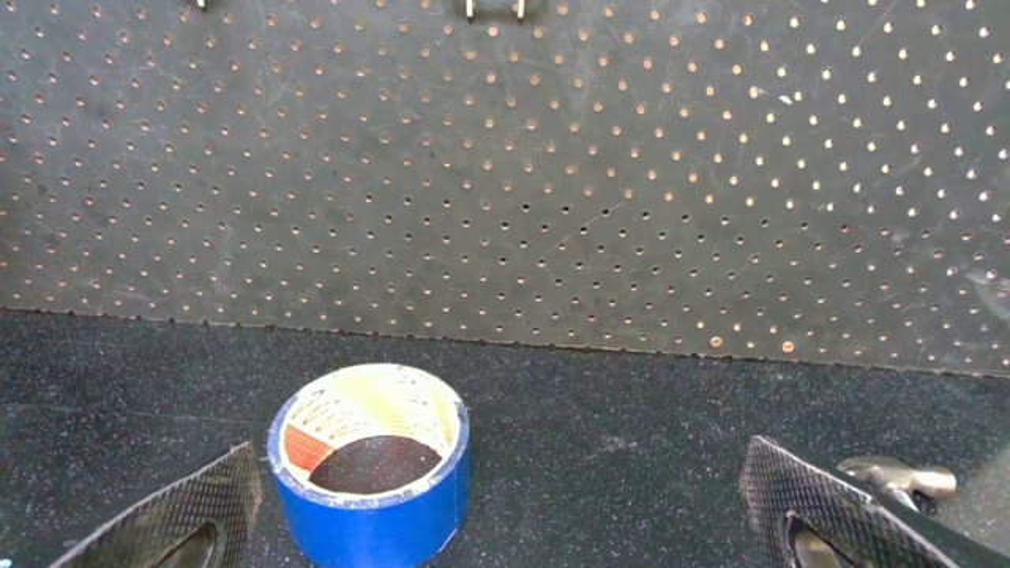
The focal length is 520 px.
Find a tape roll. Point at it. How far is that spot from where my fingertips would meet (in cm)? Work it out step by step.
Where the fingertips would meet: at (503, 447), depth ≈ 9.9 cm
Tape roll: at (387, 527), depth ≈ 21.4 cm
Ahead = object depth − fingertip depth = 21.4 − 9.9 = 11.5 cm
Right of the fingertips ≈ -4.8 cm
Down from the fingertips ≈ 6.9 cm
Total distance = √(ahead² + right² + down²) = √(11.5² + (-4.8)² + 6.9²) = 14.2 cm
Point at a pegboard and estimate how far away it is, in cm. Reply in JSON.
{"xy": [692, 175], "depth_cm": 32.2}
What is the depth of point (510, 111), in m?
0.312
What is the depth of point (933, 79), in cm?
29.4
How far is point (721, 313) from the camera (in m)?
0.361
